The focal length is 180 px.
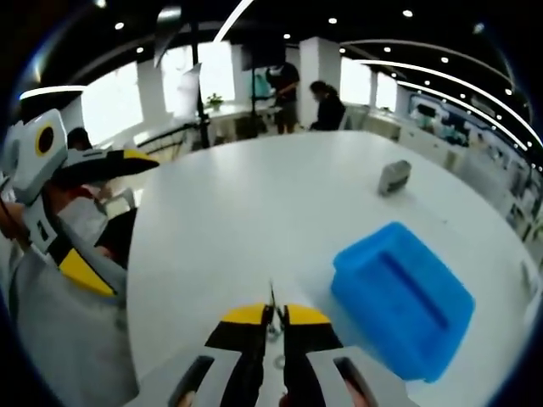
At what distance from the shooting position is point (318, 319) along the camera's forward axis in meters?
0.079

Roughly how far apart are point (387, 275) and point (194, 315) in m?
0.241

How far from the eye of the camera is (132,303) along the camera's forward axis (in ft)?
0.527

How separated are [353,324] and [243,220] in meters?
0.221

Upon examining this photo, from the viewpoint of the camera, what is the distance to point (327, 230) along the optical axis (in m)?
0.268

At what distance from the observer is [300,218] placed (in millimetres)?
293

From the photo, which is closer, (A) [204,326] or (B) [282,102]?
(A) [204,326]

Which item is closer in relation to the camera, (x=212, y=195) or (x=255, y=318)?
(x=255, y=318)

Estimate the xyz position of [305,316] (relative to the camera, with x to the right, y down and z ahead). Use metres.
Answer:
(0.016, 0.053, 0.082)

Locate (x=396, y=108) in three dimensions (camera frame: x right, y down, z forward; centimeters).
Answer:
(396.3, -348.5, 403.4)

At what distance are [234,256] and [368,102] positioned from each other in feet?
20.682

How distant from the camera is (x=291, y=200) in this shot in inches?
13.08

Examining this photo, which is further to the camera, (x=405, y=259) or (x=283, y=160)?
(x=283, y=160)

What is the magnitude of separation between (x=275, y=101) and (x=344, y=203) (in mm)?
2297

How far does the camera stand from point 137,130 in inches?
115.81

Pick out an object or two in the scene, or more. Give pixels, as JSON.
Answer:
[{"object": "tweezers", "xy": [271, 298]}]

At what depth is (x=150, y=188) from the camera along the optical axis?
1.297 ft

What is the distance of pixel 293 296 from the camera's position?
0.186 metres
